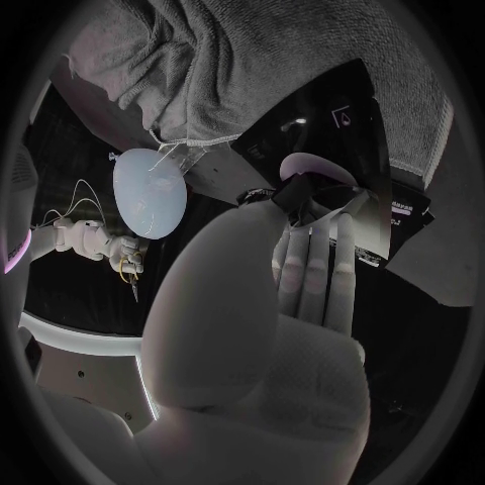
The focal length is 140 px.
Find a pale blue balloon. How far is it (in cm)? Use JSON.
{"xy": [151, 192], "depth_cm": 23.8}
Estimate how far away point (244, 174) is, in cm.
20.9
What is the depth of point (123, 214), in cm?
24.5
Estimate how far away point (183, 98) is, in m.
0.083
